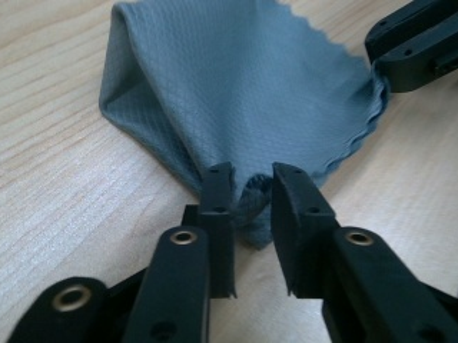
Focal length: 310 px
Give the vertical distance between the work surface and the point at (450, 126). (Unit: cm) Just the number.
0.0
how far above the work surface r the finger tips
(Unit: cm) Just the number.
1.5
